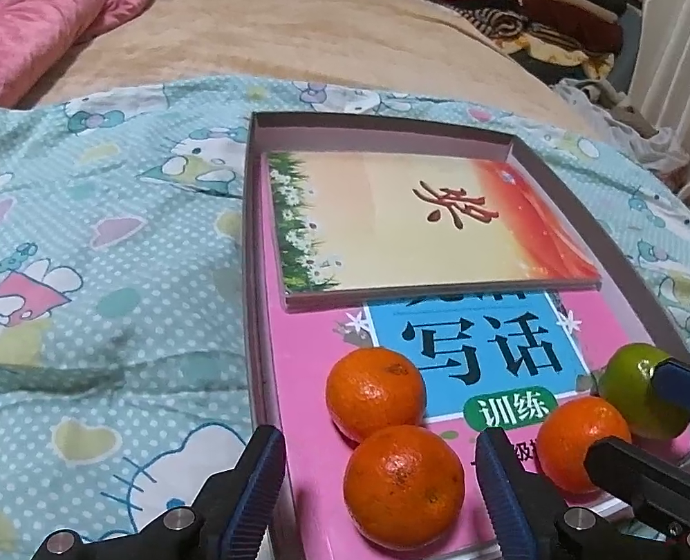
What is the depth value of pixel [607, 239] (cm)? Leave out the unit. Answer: 25.1
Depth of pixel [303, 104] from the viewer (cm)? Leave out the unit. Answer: 37.1
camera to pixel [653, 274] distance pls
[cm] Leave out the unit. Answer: 26.1
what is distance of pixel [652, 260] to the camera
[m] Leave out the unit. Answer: 0.285
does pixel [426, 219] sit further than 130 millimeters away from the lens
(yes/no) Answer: yes
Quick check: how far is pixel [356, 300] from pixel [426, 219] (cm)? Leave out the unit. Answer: 7.9
